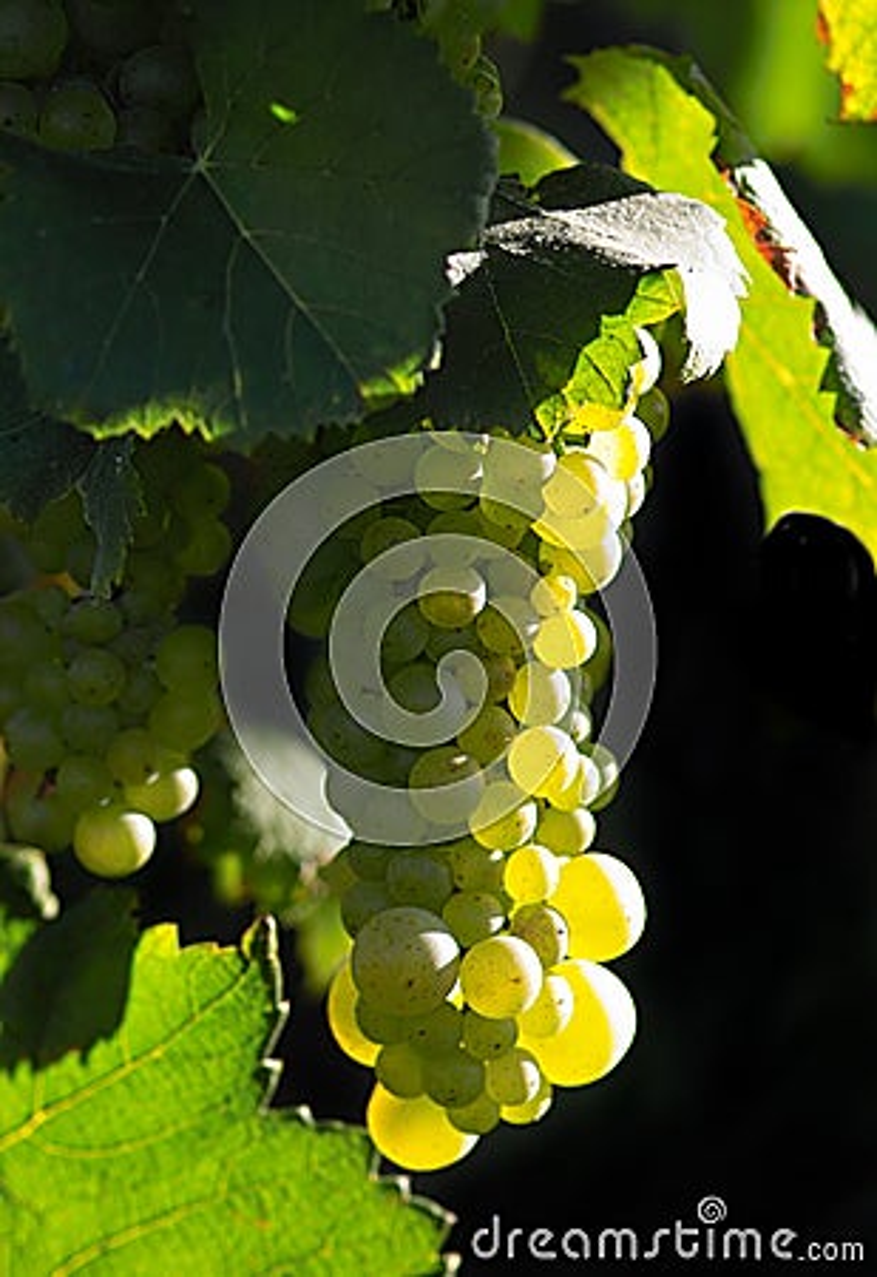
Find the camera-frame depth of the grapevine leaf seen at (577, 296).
approximately 0.599m

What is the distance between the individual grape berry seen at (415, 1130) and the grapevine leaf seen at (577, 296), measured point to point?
approximately 0.163m

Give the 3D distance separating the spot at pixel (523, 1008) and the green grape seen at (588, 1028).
approximately 0.022m

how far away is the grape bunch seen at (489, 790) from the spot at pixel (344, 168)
approximately 0.123m

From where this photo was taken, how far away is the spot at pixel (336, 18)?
approximately 0.578m

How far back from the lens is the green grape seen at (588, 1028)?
approximately 0.620m

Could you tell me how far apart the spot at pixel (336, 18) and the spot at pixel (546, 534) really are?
approximately 0.102m

